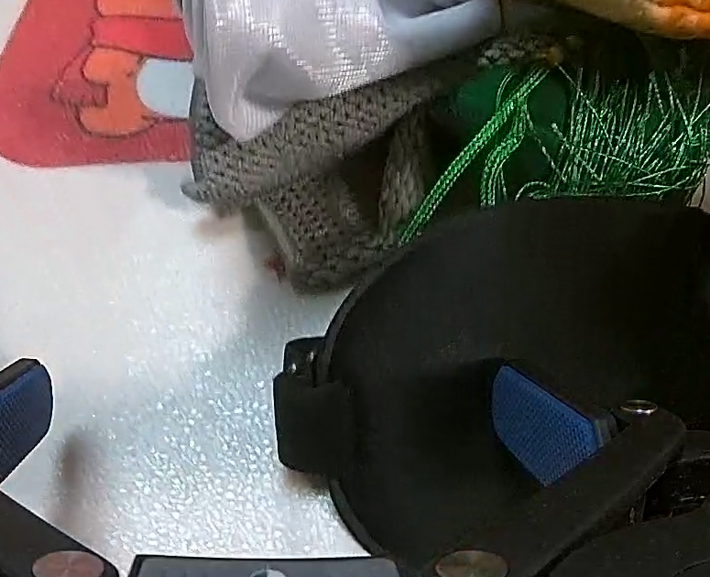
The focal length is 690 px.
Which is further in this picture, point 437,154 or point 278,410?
point 437,154

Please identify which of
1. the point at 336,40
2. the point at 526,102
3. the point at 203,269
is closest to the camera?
the point at 336,40

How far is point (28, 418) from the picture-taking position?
0.128 metres

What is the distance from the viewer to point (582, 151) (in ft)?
0.561

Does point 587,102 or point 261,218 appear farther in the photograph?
point 261,218

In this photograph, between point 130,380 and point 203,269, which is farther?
point 203,269

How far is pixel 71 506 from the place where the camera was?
0.505 ft

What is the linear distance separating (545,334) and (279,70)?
0.087m

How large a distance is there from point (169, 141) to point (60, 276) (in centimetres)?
6.2

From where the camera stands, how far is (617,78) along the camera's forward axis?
0.566ft

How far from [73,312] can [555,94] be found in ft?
0.479

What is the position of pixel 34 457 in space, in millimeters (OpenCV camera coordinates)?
(-81, 46, 159)

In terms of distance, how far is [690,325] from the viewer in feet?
0.557

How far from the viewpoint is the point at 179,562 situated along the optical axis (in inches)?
2.51

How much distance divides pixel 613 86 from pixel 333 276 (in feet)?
0.307

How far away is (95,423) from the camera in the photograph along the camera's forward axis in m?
0.166

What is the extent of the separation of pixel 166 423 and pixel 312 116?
3.43 inches

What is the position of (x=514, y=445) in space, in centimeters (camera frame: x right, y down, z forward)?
(3.3, 3.3, 13.6)

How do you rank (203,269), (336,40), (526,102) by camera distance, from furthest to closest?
(203,269)
(526,102)
(336,40)

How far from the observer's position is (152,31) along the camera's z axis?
257 millimetres

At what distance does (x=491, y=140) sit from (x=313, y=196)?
0.054m

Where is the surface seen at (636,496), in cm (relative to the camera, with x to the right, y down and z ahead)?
(3.7, 2.8, 8.1)

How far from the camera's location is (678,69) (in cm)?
17.3
